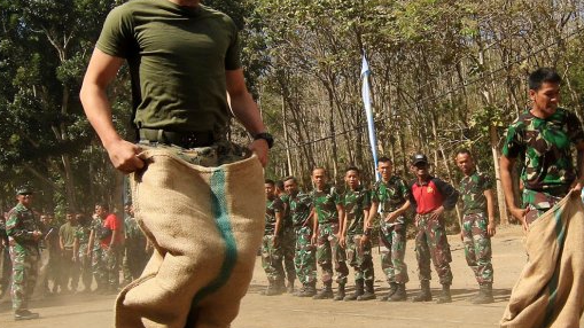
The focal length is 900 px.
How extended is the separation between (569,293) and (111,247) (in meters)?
14.7

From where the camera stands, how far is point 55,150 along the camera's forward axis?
3176cm

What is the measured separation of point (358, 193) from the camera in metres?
13.2

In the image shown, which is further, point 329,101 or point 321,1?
point 329,101

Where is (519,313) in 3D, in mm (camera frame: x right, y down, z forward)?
(1582, 1048, 6173)

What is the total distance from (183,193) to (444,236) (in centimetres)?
787

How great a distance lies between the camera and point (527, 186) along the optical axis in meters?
6.44

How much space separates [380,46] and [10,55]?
485 inches

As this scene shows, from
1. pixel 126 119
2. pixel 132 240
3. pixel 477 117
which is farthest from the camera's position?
pixel 126 119

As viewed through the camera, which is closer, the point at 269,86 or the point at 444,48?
the point at 444,48

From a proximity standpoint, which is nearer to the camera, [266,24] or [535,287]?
[535,287]

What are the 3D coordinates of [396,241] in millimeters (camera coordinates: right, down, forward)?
(1427, 1061, 12276)

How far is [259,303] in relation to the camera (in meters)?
13.2

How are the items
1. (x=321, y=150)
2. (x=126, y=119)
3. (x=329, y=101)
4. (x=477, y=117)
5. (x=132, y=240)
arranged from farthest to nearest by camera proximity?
1. (x=321, y=150)
2. (x=329, y=101)
3. (x=126, y=119)
4. (x=477, y=117)
5. (x=132, y=240)

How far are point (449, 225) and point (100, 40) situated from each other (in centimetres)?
2489

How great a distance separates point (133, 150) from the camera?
4.18 m

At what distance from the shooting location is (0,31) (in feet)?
100

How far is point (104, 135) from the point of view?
4163mm

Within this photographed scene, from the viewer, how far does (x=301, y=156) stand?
37.5 m

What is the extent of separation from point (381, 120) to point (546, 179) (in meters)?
23.4

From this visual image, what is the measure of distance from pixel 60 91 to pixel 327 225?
19.8 meters

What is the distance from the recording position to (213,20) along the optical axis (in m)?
4.54

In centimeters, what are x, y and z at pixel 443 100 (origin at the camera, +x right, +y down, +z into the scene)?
(473, -199, 2791)
